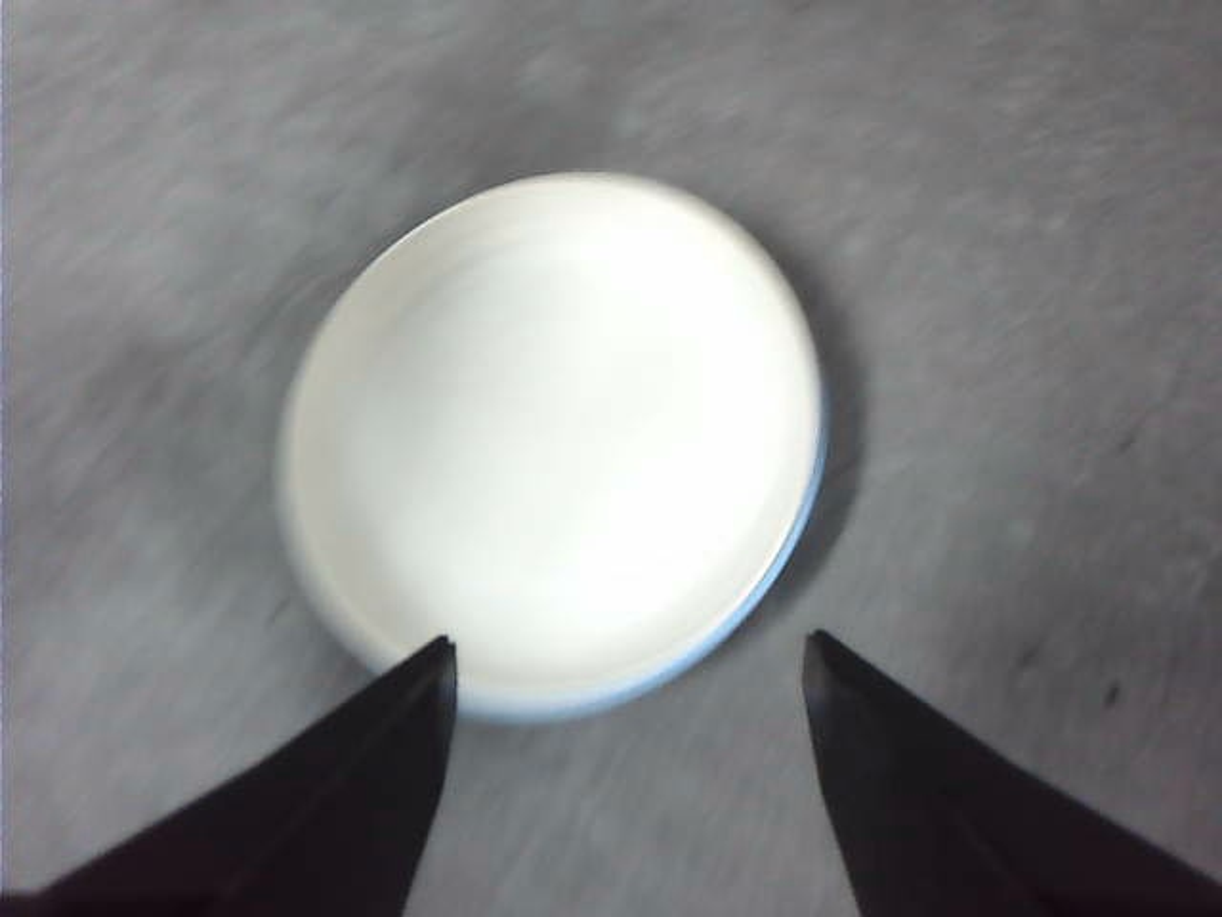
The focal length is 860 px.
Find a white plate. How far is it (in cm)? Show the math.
Location: (556, 440)
Endpoints: (350, 650), (756, 243)
Size in pixels = √((756 - 350)² + (650 - 243)²) = 575 px
True size ≈ 21.8 cm
Distance = focal length · true size / size in pixels = 860 · 21.8 / 575 = 32.6 cm
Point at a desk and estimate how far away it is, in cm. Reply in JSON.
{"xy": [1030, 230], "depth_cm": 31.6}
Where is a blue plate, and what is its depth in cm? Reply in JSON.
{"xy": [800, 511], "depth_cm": 27.5}
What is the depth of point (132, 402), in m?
0.42
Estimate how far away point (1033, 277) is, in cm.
30.9
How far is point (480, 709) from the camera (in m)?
0.29
